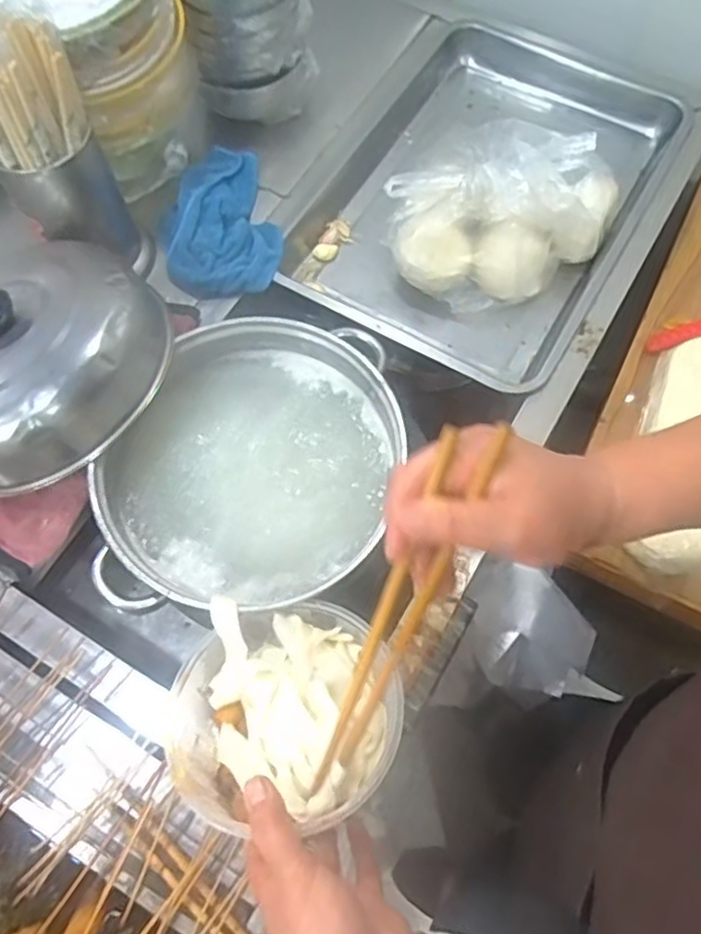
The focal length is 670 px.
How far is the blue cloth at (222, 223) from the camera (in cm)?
76.2
